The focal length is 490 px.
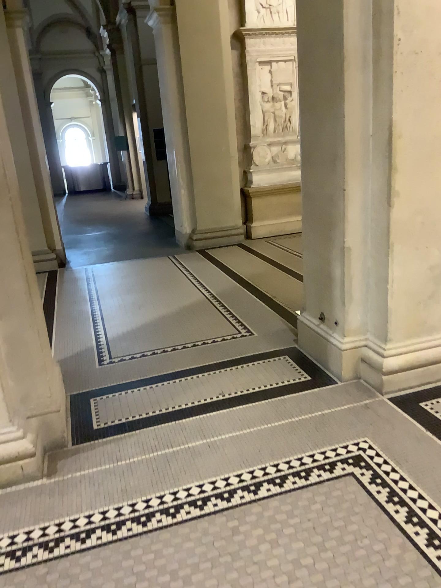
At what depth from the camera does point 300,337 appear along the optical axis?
11.5 feet

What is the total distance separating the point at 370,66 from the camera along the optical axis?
8.33 feet

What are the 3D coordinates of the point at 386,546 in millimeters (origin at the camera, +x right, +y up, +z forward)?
(621, -967, 1825)

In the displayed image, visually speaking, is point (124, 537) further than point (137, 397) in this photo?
No

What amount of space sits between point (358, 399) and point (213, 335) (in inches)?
56.4

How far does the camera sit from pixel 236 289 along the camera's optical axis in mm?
4938

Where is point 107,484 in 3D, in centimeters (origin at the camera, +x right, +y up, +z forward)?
(-52, -92, 228)

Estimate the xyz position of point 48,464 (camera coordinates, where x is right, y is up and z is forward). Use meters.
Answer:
(-0.87, -0.90, 2.48)

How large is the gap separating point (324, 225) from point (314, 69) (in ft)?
2.93

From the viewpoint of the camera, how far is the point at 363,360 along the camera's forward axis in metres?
2.95

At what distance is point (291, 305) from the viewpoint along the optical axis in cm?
451

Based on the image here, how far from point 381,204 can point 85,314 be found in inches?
116

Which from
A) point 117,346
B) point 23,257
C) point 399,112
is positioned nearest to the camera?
point 23,257

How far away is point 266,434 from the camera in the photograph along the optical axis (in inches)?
101

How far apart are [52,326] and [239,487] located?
276 centimetres

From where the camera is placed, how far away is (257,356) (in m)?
3.51

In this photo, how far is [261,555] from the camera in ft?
6.01

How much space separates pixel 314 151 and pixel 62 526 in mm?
2369

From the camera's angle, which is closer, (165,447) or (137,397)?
(165,447)

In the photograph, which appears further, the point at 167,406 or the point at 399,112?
the point at 167,406

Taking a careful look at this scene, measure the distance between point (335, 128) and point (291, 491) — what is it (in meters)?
1.87

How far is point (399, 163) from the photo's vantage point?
2.61 meters

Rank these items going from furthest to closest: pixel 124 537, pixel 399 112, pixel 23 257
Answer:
pixel 399 112
pixel 23 257
pixel 124 537
